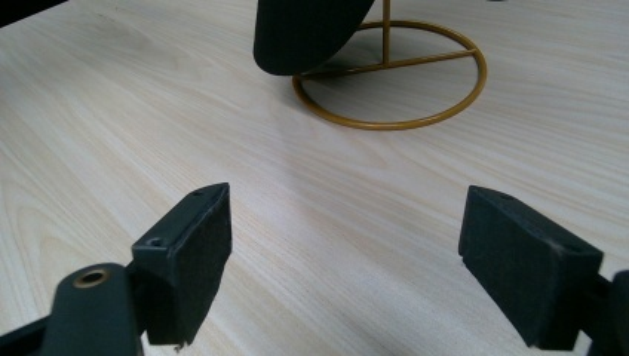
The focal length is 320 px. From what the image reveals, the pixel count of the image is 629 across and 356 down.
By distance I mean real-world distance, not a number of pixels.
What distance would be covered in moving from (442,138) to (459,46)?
0.386 feet

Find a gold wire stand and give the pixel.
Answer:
[393, 82]

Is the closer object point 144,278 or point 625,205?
point 144,278

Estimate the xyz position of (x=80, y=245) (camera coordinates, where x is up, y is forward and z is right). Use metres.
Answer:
(-0.042, 0.197, -0.144)

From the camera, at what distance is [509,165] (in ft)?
0.64

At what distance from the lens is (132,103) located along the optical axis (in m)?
0.29

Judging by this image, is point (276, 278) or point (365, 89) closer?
point (276, 278)

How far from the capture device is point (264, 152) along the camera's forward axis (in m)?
0.23

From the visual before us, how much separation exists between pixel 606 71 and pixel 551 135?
87 mm

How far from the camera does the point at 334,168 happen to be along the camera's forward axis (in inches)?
8.32

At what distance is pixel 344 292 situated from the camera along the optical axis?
0.16m

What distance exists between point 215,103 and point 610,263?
0.906ft

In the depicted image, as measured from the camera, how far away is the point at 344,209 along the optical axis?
19.0cm

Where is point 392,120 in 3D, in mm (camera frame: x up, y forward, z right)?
(41, 232, 56)

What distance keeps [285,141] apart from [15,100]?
0.30m

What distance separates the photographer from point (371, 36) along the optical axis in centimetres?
31.3

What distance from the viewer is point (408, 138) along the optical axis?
8.64 inches

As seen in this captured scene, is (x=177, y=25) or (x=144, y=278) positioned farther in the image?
(x=177, y=25)
